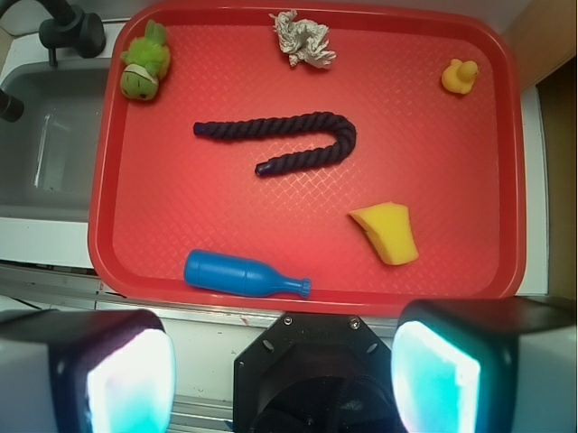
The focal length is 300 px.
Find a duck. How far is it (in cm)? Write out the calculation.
Position in the image: (458, 77)
Endpoints: (452, 92), (465, 61)
Span in the image = √((465 − 452)² + (92 − 61)²) = 34 px
True span ≈ 3.1 cm
Depth = focal length × true span / span in the image = 300 × 3.1 / 34 = 27.4 cm
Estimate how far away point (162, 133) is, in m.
0.301
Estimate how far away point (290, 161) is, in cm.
28.4
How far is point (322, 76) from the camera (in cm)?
30.0
